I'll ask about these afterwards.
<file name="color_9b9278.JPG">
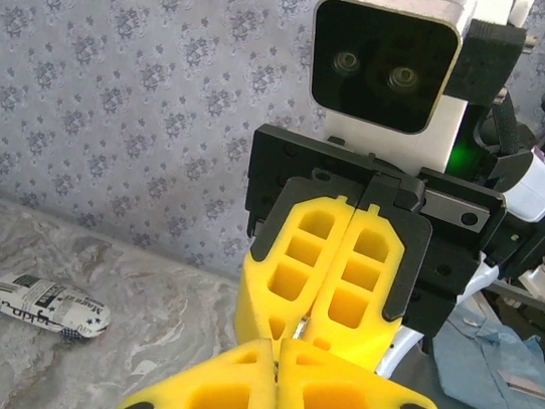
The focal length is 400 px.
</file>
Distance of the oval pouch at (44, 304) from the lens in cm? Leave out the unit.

49.9

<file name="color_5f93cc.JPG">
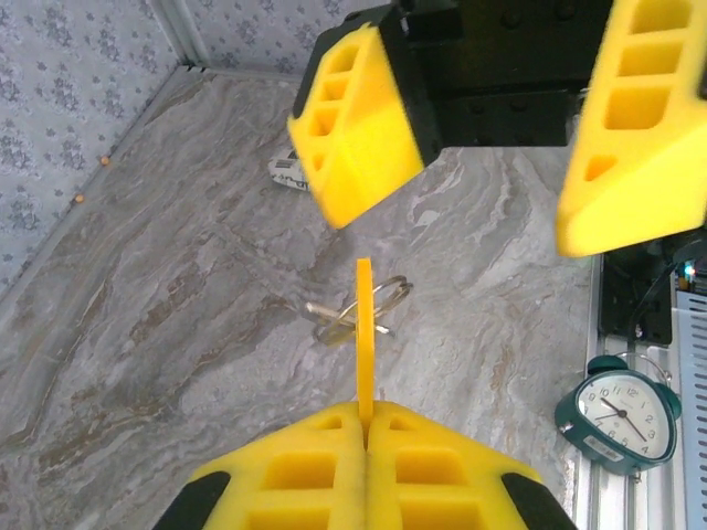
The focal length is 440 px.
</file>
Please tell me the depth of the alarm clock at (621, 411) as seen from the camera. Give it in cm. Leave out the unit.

38.4

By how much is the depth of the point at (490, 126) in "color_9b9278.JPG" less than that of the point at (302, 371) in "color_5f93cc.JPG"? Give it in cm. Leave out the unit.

22.5

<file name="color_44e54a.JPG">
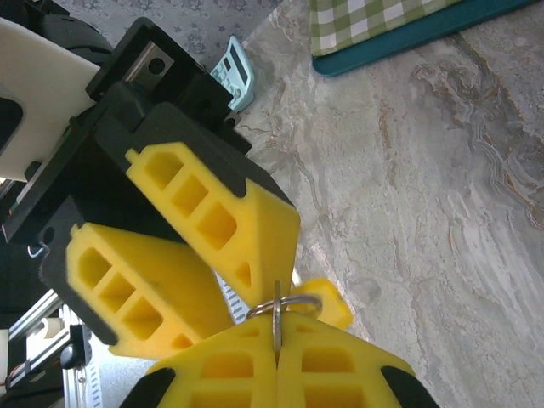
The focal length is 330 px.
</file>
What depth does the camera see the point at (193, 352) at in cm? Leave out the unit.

7.0

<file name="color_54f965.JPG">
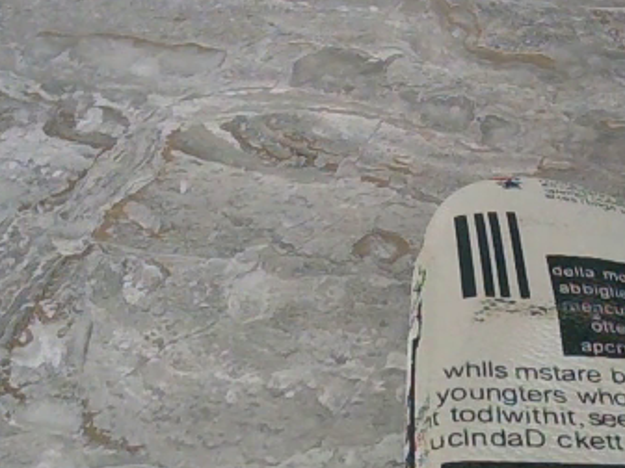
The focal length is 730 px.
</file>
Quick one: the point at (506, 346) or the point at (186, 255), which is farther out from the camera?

point at (186, 255)

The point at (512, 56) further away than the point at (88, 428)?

yes

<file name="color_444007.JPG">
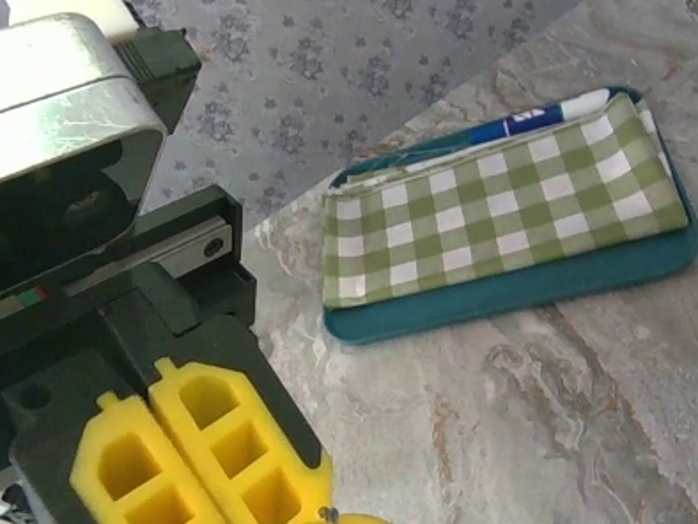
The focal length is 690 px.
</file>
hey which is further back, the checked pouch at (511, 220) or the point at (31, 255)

checked pouch at (511, 220)

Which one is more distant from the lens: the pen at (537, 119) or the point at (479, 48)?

point at (479, 48)

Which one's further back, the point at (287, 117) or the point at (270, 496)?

point at (287, 117)

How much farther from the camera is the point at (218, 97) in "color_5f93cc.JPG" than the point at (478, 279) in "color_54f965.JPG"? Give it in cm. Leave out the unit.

60.0

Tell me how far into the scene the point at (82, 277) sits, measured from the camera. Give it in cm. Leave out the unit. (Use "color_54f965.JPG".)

19.9

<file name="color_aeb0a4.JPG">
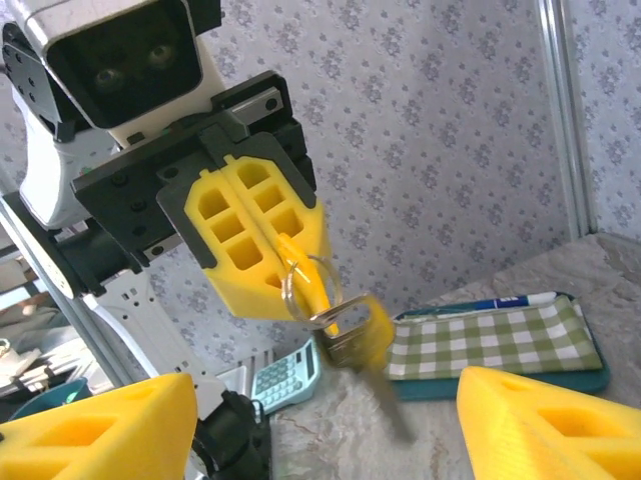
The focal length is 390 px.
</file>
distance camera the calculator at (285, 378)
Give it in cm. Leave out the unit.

68.7

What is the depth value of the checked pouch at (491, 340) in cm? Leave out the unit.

61.3

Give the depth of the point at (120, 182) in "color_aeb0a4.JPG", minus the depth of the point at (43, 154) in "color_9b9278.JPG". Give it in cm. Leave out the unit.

-58.1

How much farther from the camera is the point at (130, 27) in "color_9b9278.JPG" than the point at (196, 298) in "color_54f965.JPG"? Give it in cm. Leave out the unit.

44.3

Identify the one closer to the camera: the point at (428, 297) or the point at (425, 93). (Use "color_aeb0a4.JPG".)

point at (425, 93)

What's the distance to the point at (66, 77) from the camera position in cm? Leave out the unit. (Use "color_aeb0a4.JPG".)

10.9

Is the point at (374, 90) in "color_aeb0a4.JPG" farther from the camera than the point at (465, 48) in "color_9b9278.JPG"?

yes

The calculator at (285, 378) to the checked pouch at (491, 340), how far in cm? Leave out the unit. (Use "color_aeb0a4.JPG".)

34.9

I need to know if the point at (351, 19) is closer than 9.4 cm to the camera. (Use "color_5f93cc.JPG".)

no

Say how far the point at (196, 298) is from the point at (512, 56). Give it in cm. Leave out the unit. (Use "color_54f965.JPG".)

13.3

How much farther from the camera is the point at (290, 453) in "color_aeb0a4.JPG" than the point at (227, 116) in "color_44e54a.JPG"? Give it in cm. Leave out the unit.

41.5

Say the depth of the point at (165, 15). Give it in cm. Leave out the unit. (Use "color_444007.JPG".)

64.1

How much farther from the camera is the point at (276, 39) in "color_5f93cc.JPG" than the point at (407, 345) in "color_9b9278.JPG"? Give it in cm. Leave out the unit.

30.8

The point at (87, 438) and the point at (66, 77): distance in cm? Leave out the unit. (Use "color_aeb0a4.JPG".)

9.5

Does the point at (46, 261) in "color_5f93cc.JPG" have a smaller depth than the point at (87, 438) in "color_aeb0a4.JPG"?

no

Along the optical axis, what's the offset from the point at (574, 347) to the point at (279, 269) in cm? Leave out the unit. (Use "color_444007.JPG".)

17.7

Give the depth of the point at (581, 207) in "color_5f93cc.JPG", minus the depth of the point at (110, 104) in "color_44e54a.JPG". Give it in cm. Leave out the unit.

-2.1

